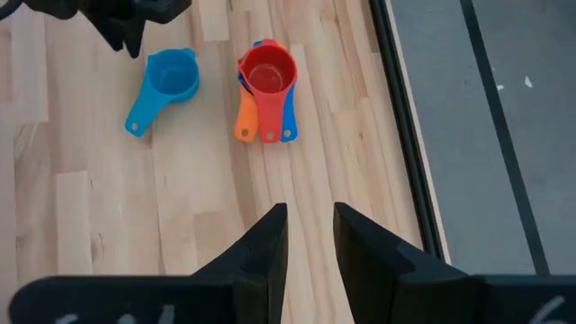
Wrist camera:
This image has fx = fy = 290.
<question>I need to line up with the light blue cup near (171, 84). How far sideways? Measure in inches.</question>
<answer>7.1 inches left.</answer>
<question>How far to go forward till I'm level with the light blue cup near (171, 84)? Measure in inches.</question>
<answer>13.7 inches.</answer>
